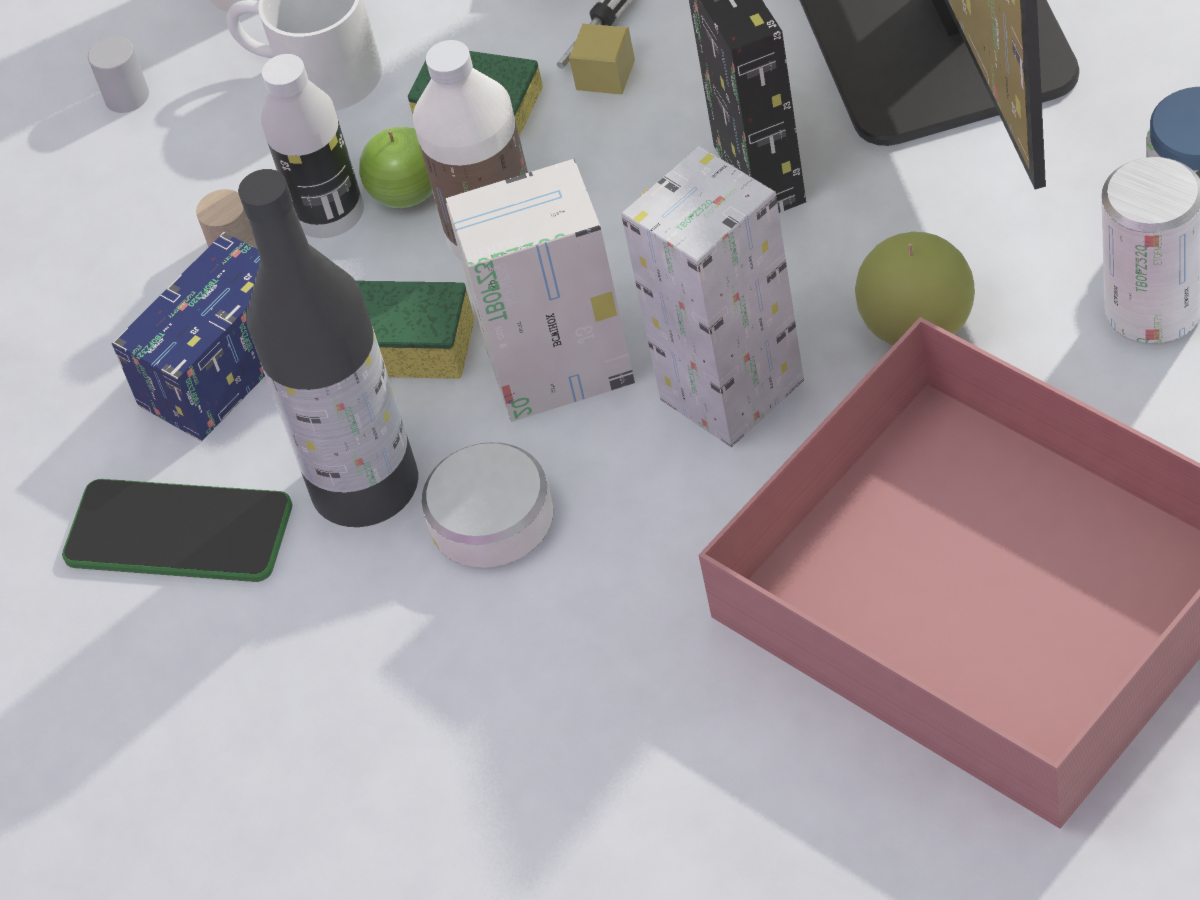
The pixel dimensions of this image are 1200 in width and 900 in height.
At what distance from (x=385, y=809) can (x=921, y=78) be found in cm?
69.4

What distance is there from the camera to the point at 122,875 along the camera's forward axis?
1941 millimetres

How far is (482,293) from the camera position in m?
2.014

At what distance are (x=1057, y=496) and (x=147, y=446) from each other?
25.01 inches

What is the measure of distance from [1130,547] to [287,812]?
1.859ft

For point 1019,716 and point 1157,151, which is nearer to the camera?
point 1019,716

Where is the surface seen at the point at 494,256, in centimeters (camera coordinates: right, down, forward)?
(-6.9, -12.6, 199.3)

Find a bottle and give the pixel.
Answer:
(309, 149)

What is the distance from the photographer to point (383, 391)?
201.1cm

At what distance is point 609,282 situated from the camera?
2040 millimetres

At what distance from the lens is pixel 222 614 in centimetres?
205.6

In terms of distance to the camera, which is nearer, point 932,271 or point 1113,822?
point 1113,822

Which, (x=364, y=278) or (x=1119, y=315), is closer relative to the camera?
(x=1119, y=315)

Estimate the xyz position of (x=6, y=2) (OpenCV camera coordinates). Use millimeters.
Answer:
(-476, -359, 2463)

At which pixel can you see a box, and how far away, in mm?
(542, 289), 2027 mm

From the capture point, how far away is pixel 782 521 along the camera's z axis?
2.006 meters

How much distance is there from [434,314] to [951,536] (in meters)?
0.400

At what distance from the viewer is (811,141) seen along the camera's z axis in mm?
2240

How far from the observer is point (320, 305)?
192.7 centimetres
